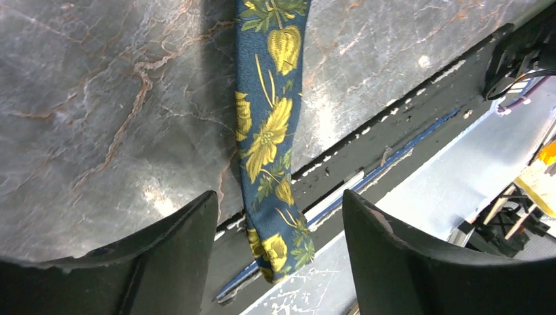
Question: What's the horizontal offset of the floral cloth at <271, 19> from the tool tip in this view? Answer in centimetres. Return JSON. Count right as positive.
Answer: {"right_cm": -0.2}

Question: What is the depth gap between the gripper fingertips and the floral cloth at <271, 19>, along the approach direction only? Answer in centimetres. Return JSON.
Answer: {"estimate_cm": 3.3}

